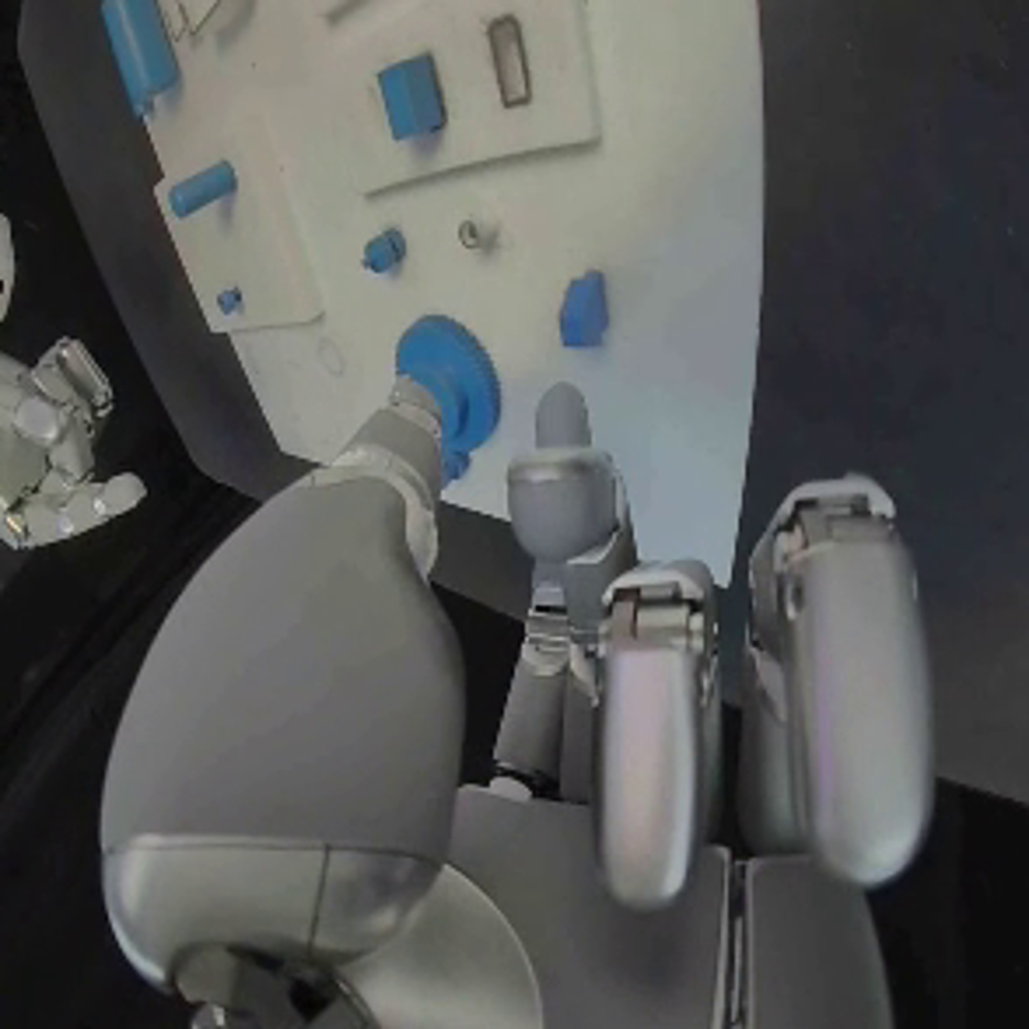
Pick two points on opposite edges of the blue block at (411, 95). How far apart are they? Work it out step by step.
Physical span ≈ 2.2 cm
Edge pixels: (403, 63), (421, 134)
Span in the image = √((421 − 403)² + (134 − 63)²) = 73 px
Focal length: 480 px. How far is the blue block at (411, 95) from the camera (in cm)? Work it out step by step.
Distance = focal length × physical span / span in the image = 480 × 2.2 / 73 = 14.5 cm
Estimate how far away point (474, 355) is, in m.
0.216
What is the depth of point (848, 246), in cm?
11.2
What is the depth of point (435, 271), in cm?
21.1
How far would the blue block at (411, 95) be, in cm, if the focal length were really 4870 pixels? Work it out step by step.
Distance = focal length × physical span / span in the image = 4870 × 2.2 / 73 = 146.8 cm
